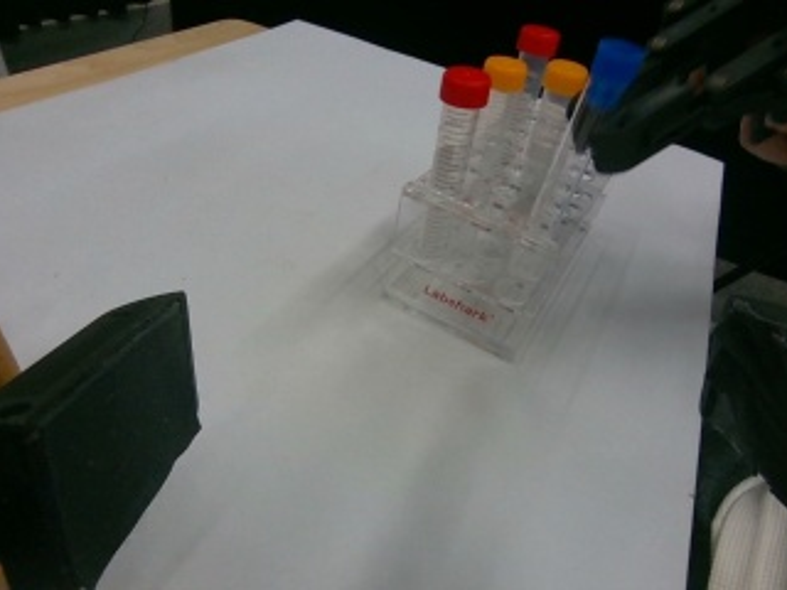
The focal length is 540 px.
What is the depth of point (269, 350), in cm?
26.2
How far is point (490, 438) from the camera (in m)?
0.24
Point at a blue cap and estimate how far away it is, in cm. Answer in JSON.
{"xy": [620, 55], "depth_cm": 18.7}
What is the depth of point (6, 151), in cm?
35.4
